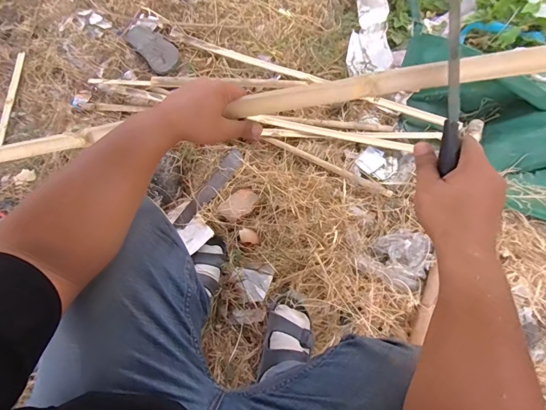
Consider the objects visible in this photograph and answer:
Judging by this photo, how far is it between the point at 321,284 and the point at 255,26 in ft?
2.874

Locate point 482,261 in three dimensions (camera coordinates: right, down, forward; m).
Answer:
(0.189, 0.051, 0.324)

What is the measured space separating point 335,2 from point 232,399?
3.998ft

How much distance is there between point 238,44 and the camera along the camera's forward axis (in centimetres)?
111.4

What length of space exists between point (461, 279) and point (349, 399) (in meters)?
0.182

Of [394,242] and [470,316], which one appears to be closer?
[470,316]

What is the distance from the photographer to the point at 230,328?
75.9 centimetres

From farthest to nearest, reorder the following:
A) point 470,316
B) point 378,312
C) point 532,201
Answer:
point 532,201
point 378,312
point 470,316

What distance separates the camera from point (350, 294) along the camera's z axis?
773 mm

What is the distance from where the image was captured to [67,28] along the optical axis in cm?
108.1

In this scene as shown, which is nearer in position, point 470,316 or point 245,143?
point 470,316

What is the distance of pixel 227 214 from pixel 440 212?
552mm

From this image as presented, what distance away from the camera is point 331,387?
40.0 cm

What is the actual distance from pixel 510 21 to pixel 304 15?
638mm

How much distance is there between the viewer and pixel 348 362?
411 mm

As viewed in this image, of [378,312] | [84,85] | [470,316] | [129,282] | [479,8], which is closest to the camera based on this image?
[470,316]

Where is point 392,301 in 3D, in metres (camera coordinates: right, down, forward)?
(0.264, 0.217, 0.776)

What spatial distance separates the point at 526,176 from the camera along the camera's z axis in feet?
3.035

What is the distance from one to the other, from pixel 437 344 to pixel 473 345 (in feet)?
0.101

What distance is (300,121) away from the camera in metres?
0.976

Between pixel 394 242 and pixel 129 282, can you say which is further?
pixel 394 242

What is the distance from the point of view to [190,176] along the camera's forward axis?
888 millimetres

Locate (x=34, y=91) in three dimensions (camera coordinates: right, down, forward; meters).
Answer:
(-0.763, -0.364, 0.979)
